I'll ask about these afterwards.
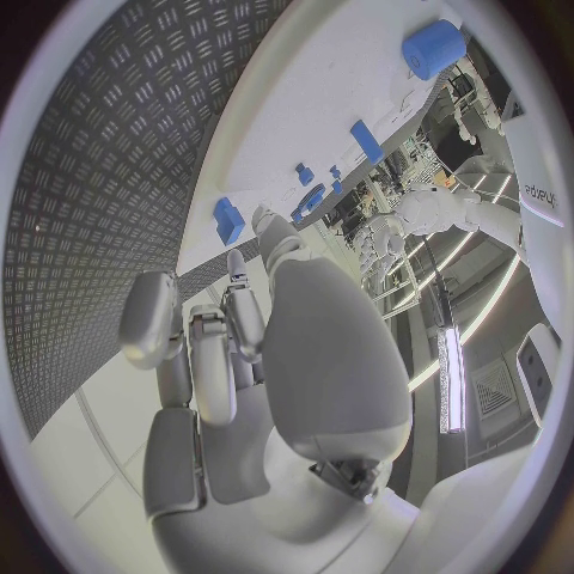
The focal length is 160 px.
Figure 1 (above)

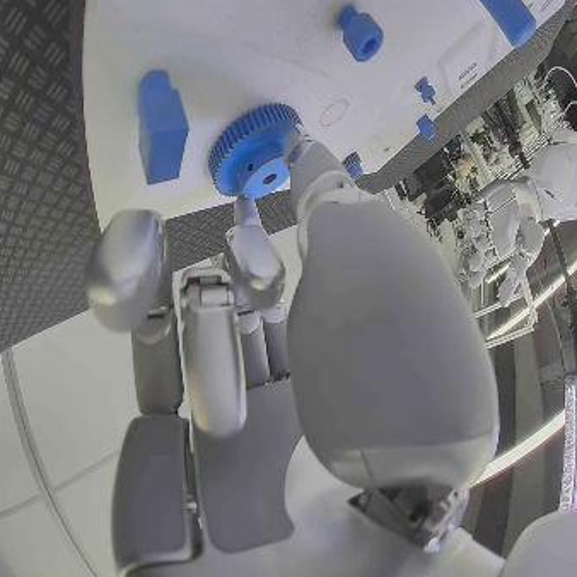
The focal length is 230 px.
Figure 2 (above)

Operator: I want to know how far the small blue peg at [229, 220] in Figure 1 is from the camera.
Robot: 11.6 cm
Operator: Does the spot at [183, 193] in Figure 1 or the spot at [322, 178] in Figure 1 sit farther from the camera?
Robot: the spot at [322, 178] in Figure 1
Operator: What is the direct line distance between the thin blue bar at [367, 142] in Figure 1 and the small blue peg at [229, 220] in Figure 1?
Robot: 14.5 cm
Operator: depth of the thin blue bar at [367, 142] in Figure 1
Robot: 12.2 cm
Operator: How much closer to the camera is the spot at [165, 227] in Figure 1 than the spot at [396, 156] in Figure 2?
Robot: 24.9 cm
